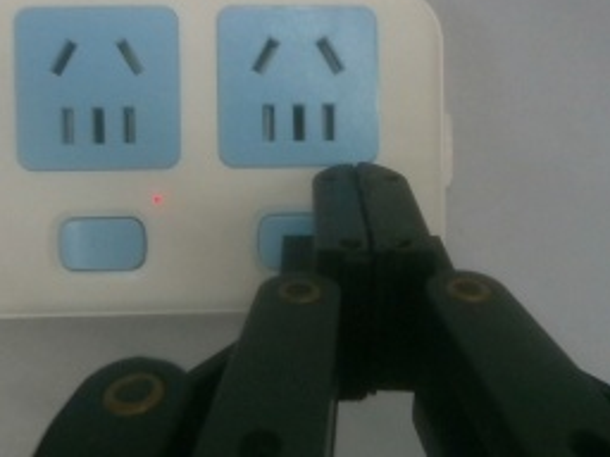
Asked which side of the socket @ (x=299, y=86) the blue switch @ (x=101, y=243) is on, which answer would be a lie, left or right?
right
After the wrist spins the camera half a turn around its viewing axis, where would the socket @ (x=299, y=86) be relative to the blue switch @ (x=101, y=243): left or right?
left
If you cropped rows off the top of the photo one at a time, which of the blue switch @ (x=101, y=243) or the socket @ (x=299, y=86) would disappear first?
the socket
